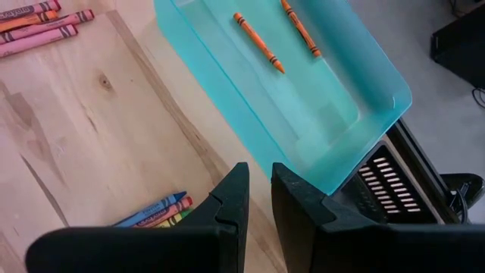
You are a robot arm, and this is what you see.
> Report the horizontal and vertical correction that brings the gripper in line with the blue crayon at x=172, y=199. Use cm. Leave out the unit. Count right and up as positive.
(-7, -8)
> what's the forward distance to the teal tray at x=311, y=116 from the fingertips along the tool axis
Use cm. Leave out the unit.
19
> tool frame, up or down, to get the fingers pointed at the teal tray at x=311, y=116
down
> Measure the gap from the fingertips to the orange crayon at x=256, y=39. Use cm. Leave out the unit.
23
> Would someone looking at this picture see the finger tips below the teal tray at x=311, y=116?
yes
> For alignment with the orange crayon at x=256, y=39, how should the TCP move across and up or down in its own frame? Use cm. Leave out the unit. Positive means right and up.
(+1, +6)
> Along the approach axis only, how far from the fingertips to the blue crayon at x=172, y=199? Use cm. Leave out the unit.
9
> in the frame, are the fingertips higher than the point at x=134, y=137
no
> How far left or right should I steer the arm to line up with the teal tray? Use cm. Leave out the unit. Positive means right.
+7
